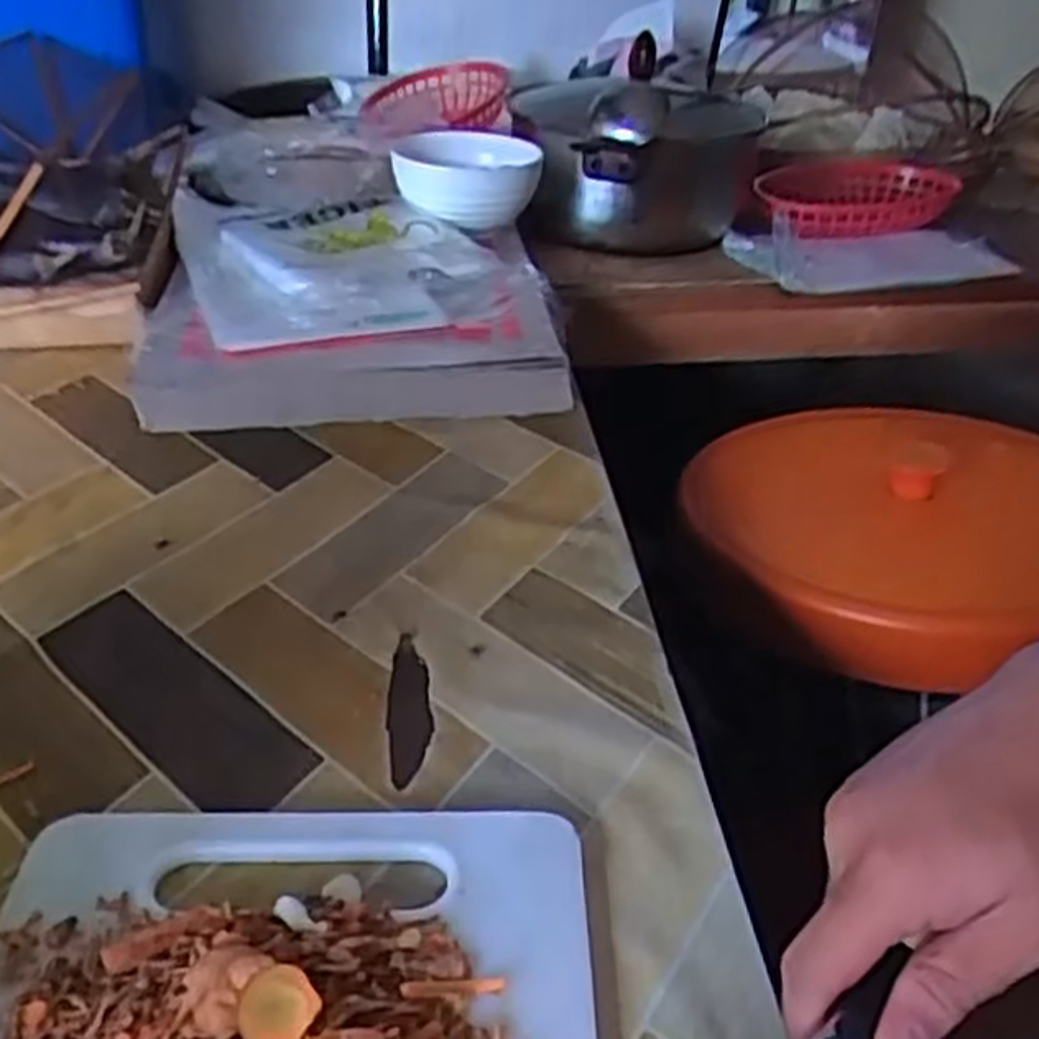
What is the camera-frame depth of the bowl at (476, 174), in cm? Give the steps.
Edge pixels: (390, 160), (541, 175)
True size across the line of sight ≈ 13.1 cm
Size in the image = √((541 − 390)² + (175 − 160)²) = 152 px
Focal length ≈ 1080 px
Depth = focal length × true size / size in the image = 1080 × 13.1 / 152 = 93.1 cm
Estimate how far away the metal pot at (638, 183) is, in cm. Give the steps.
Edge pixels: (514, 129), (764, 129)
True size across the line of sight ≈ 22.8 cm
Size in the image = 764 − 514 = 250 px
Depth = focal length × true size / size in the image = 1080 × 22.8 / 250 = 98.5 cm
